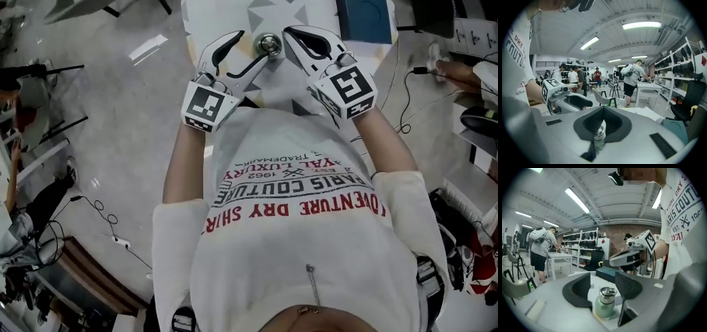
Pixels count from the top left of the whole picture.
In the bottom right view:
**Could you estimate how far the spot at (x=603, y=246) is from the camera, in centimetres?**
Somewhere near 197.4 centimetres.

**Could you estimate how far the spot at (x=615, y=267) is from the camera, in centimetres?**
Somewhere near 93.4 centimetres.

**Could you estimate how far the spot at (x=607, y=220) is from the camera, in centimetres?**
Somewhere near 223.5 centimetres.

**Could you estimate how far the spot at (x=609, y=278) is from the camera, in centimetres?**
Somewhere near 37.4 centimetres.

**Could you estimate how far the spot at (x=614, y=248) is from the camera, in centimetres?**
Somewhere near 245.6 centimetres.

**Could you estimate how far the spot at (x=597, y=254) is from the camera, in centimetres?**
Somewhere near 186.8 centimetres.

